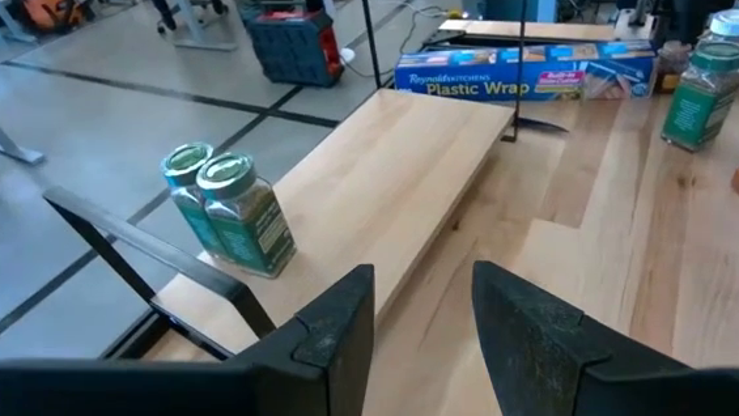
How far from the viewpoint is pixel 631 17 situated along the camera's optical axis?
2.184ft

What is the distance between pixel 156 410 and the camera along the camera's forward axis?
0.119 feet

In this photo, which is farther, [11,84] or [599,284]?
[11,84]

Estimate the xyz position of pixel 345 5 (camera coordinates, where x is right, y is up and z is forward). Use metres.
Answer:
(-0.200, 1.738, 3.638)

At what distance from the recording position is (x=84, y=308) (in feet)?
5.300

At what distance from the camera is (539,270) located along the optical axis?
0.388 meters

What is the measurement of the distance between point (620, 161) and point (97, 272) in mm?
1923

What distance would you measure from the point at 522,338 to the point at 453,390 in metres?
0.278

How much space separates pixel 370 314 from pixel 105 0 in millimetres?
6286

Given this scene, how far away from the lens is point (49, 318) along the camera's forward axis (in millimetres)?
1611

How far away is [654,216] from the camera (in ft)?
1.338

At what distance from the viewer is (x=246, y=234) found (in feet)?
1.106

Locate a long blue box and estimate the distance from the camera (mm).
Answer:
[529, 77], 578 mm

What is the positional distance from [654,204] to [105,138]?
3021 millimetres

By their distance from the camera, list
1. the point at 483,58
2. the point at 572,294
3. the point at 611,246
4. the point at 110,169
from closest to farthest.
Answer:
the point at 572,294 < the point at 611,246 < the point at 483,58 < the point at 110,169

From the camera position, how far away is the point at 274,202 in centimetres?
35.1

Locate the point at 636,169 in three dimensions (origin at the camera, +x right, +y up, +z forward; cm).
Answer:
(29.7, 4.3, 45.9)

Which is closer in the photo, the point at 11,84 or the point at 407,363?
the point at 407,363
